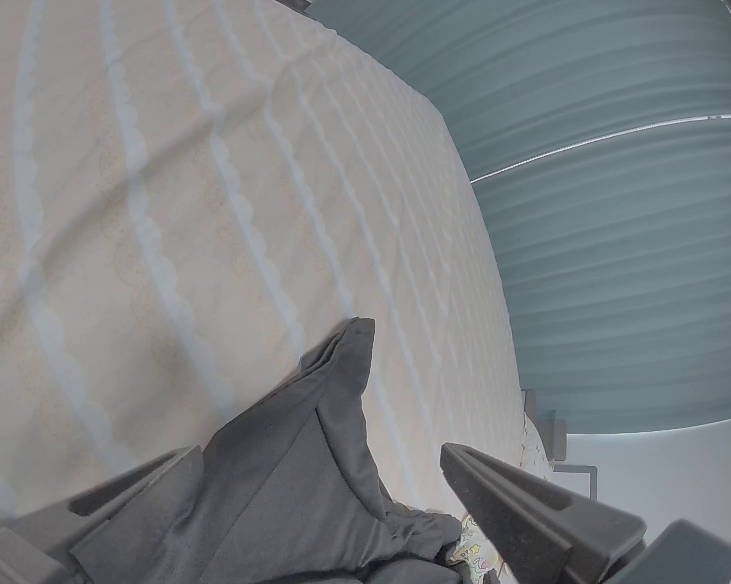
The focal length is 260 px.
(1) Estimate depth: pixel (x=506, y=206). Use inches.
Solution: 50.9in
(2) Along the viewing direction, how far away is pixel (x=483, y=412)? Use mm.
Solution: 597mm
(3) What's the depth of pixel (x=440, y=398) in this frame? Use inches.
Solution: 15.6in
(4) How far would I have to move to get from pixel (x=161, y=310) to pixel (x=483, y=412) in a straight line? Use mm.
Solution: 697mm
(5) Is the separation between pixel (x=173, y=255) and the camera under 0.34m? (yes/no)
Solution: yes
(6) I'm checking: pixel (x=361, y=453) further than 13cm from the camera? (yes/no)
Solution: yes
